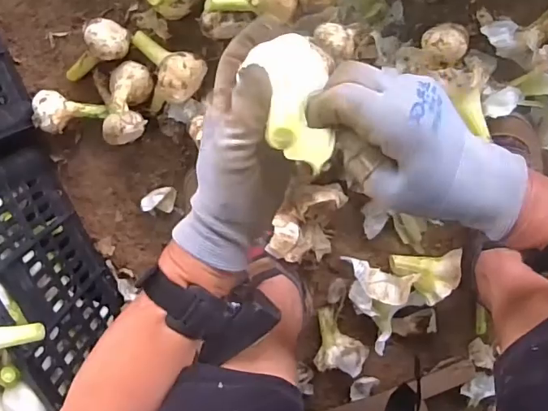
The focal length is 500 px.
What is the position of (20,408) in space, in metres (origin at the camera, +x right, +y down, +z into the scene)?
(-0.250, 0.221, 0.441)

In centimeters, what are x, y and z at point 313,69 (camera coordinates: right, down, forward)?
(2.6, -8.6, 31.0)

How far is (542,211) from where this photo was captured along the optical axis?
28.3 cm

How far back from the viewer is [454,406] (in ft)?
2.117

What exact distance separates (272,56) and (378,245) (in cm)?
31.8

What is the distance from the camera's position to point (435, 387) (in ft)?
2.010

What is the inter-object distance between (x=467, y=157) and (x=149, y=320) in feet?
0.760

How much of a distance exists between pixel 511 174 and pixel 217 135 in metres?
0.187

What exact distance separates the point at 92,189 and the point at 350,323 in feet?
1.197

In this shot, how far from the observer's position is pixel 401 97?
272mm

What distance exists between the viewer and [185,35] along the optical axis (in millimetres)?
505

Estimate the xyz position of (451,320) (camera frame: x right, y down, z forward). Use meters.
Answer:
(0.226, 0.151, 0.598)

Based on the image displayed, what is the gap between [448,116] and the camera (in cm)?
28.3

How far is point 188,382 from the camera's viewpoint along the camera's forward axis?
340mm

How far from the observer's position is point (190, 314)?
1.110 feet

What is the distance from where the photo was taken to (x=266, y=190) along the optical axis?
34.5 cm

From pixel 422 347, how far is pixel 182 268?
15.78 inches
